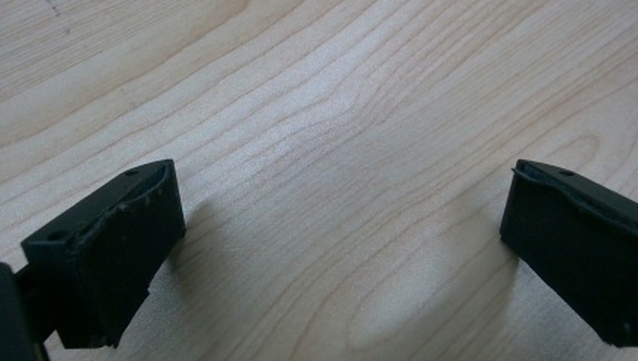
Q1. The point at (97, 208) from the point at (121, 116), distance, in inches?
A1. Just about 2.3in.

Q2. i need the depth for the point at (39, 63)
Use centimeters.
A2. Around 11.5cm.

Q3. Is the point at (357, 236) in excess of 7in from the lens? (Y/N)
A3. N

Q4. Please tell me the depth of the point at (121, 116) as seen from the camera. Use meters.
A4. I'd estimate 0.107m.

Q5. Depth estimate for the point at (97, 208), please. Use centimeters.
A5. It's about 6.0cm away.

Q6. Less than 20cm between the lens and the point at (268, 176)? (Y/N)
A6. Y

